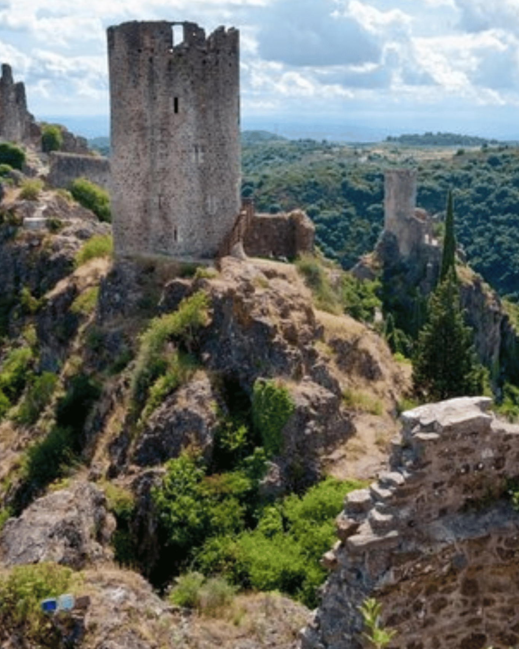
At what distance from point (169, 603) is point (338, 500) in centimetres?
410

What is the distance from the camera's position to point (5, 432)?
22155mm

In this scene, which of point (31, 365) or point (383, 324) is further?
point (383, 324)

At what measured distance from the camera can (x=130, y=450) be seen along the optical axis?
17.2m

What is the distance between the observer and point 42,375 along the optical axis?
75.1 feet

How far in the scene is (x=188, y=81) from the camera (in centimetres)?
2172

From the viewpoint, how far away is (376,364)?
20385 mm

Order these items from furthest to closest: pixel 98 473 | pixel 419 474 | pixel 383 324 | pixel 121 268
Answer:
pixel 383 324 > pixel 121 268 > pixel 98 473 > pixel 419 474

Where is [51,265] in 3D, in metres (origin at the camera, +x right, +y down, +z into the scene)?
(-6.09, -1.72, 27.14)

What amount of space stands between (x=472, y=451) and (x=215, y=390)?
34.3 ft

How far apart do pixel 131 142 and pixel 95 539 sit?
37.0 feet

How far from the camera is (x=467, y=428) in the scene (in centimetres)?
730

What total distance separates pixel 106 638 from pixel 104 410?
362 inches

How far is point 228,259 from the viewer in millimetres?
21295

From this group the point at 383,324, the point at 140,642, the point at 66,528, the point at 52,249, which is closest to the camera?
the point at 140,642

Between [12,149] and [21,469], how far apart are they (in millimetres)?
19386

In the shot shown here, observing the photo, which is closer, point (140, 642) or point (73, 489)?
point (140, 642)

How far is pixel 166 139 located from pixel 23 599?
13597 millimetres

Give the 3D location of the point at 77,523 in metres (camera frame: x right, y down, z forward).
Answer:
(-2.64, 2.88, 13.41)

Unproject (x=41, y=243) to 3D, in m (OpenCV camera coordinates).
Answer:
(-6.65, -2.46, 28.23)

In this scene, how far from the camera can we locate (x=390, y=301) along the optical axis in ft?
206

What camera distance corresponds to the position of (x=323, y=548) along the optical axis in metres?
14.1
